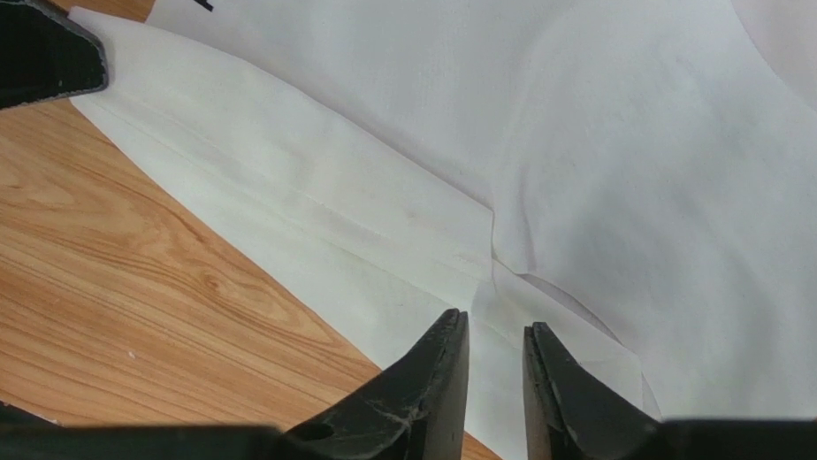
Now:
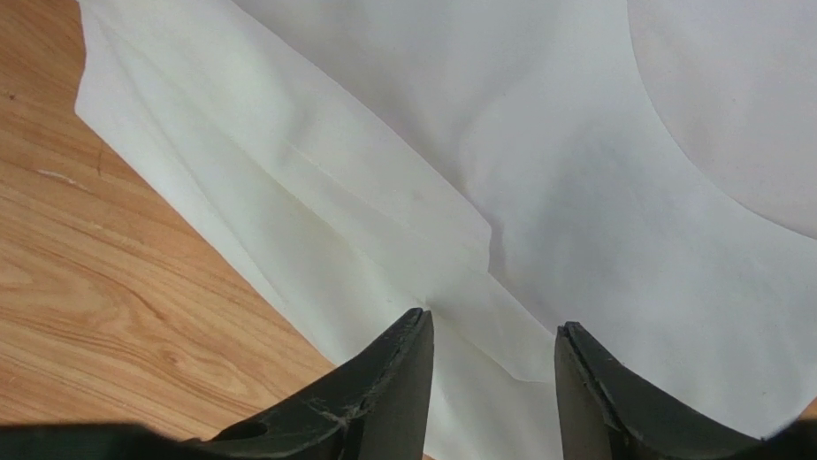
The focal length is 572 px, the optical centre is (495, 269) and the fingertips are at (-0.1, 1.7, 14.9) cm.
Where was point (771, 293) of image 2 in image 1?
out of view
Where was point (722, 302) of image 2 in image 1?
[808, 230]
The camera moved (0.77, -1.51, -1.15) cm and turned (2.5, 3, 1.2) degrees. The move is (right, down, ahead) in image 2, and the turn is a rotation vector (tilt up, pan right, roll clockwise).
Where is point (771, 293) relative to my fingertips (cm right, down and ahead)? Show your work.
In image 1: out of view, so can't triangulate
Estimated depth ≈ 16.2 cm
Right of the camera = (x - centre x) · depth / focal length = (771 - 495) · 16.2 / 572 = 7.8 cm
Down from the camera = (y - centre y) · depth / focal length = (293 - 269) · 16.2 / 572 = 0.7 cm
From the fingertips = (right, down, depth) - fingertips = (7.8, 0.7, 16.2) - (-0.1, 1.7, 14.9) = (7.9, -1.0, 1.3) cm
Between the fingers? no
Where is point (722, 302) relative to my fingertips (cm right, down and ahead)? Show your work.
In image 1: (808, 230)
Lens distortion: small
With the camera's turn undone = (808, 230) rotated by (-2.5, -3, -1.2) degrees = (769, 250)
Shift in y = 250 - 302 = -52 px
Pixels from centre = 250 - 269 = -19 px
Depth = (focal length · move down - pixels from centre · move ahead) / shift = (572 · (-1.51) - (-19) · (-1.15)) / (-52) = (-863.72 - 21.85) / (-52) = -885.57 / (-52) = 17.0 cm
Right of the camera = (x - centre x) · depth / focal length = (722 - 495) · 17.0 / 572 = 6.7 cm
Down from the camera = (y - centre y) · depth / focal length = (302 - 269) · 17.0 / 572 = 1.0 cm
From the fingertips = (right, down, depth) - fingertips = (6.7, 1.0, 17.0) - (-0.1, 1.7, 14.9) = (6.8, -0.7, 2.1) cm
Between the fingers? no
